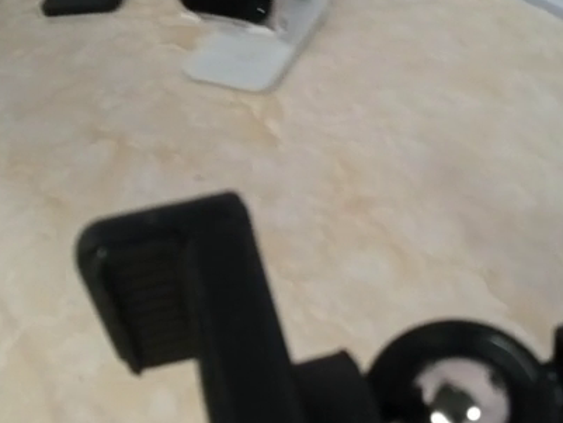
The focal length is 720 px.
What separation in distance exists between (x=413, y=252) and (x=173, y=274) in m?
0.278

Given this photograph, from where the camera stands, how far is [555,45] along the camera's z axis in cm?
45.4

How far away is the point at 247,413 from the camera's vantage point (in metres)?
0.078

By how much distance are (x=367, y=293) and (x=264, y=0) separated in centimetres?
19.3

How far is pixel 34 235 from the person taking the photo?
0.404 m

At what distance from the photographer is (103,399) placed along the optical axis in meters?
0.330

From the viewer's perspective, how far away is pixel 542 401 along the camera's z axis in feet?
0.314

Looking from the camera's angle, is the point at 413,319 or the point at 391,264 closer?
the point at 413,319

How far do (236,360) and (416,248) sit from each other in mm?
293

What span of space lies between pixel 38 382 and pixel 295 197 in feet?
0.554

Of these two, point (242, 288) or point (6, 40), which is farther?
point (6, 40)

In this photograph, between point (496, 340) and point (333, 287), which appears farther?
point (333, 287)

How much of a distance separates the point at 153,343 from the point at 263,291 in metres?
0.029

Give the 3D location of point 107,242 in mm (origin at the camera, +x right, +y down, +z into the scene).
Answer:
(-23, 4, 94)

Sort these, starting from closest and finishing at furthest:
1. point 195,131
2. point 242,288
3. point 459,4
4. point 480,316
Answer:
point 242,288
point 480,316
point 195,131
point 459,4

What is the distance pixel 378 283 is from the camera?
0.354m

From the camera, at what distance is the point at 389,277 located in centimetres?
35.6

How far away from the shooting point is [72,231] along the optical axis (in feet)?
1.319

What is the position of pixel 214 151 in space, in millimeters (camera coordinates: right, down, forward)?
(-41, -36, 430)

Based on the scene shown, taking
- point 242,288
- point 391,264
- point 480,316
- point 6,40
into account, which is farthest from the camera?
point 6,40

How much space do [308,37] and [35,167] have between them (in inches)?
8.04

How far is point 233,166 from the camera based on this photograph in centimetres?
41.9

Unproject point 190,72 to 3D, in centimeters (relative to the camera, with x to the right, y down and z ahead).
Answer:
(-6.1, -9.4, 47.6)
